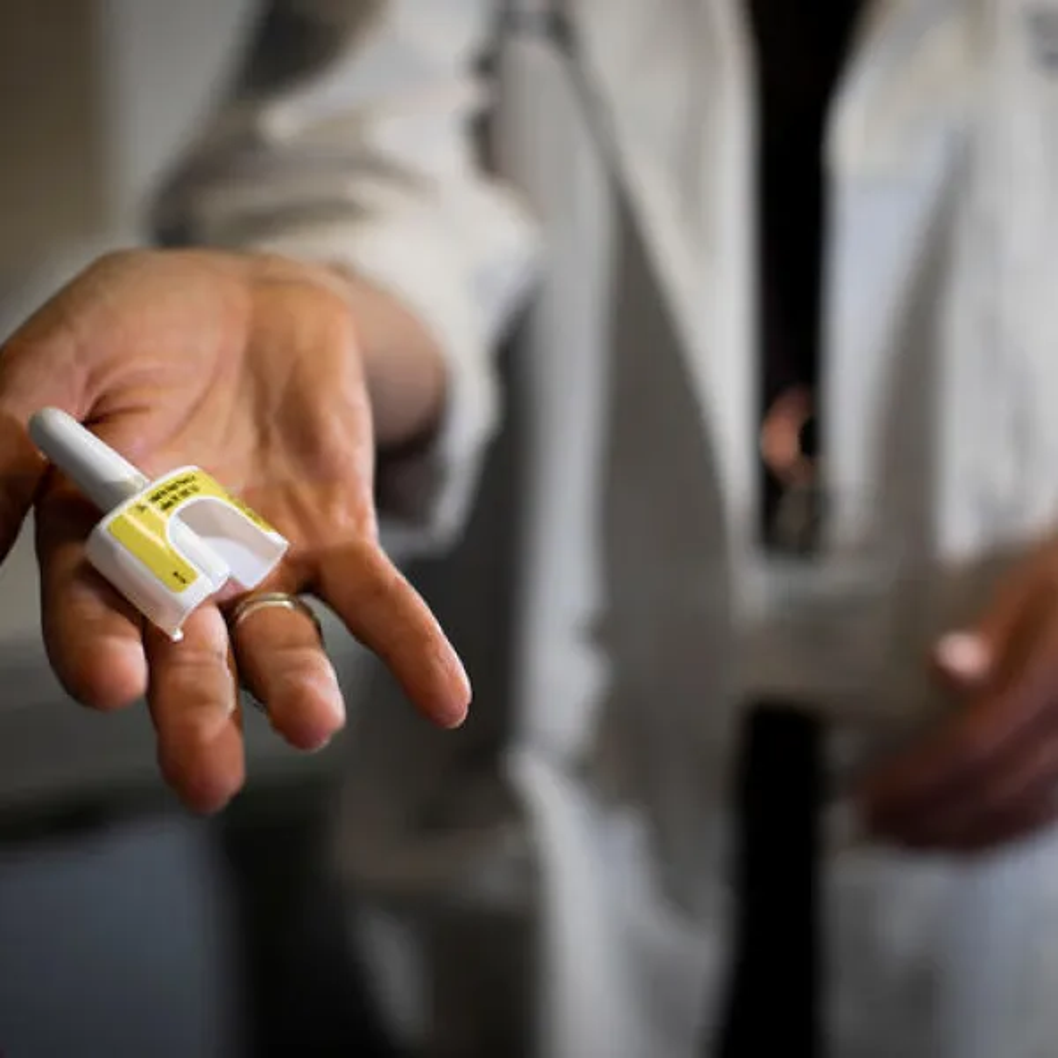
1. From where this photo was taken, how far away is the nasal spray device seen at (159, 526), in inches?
15.9 inches
